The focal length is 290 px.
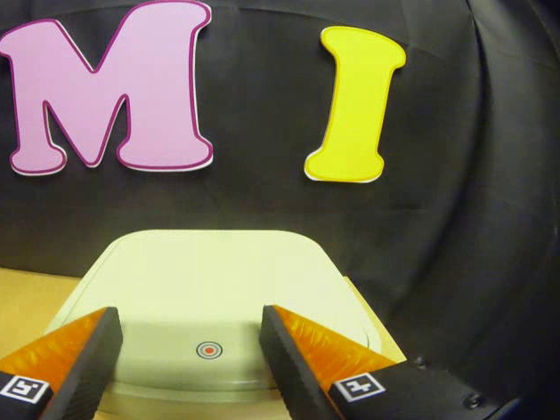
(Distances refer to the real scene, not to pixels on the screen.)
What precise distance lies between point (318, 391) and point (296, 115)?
40.2cm

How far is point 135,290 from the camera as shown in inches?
6.52

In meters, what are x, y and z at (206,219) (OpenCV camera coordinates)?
(-0.123, 0.018, 0.473)

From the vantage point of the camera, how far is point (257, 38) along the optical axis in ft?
1.105

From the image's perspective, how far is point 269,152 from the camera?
0.432 meters

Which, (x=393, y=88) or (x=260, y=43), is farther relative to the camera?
(x=393, y=88)

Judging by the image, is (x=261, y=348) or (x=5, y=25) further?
(x=5, y=25)

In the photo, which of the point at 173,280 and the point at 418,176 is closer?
the point at 173,280

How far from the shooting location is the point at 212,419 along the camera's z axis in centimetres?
11.7

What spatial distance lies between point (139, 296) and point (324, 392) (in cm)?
13.6

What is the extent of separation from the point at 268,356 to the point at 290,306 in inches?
1.97

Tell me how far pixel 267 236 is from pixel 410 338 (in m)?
0.640

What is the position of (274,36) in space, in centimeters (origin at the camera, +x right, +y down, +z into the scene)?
(1.4, -27.6, 34.1)

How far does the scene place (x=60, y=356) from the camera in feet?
0.238

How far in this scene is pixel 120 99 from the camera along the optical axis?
323mm

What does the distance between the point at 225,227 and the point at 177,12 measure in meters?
0.403

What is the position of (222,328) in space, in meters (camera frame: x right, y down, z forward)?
(-0.029, 0.077, 0.149)

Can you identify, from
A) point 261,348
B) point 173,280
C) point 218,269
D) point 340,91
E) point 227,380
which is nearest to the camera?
point 227,380

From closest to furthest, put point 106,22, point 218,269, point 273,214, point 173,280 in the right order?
point 173,280, point 218,269, point 106,22, point 273,214

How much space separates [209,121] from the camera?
14.99 inches

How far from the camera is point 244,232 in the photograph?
281 millimetres

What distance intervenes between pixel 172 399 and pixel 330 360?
79mm

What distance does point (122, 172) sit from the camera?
38.4 centimetres
